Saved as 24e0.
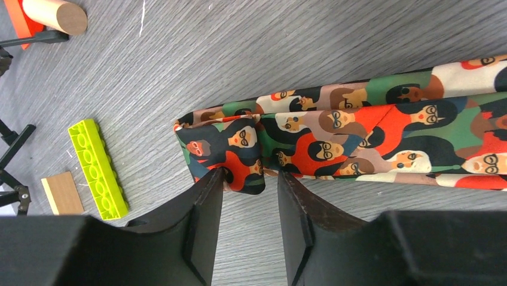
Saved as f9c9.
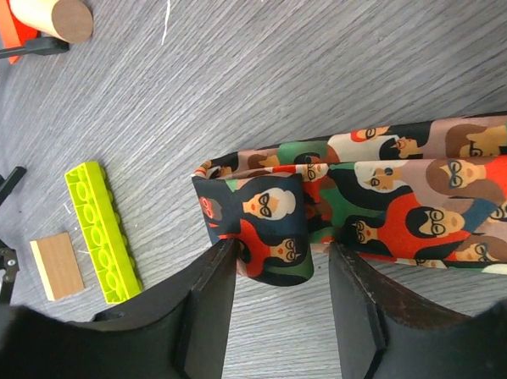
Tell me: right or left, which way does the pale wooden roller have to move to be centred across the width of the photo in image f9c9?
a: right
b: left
a
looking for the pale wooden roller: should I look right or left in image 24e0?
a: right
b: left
b
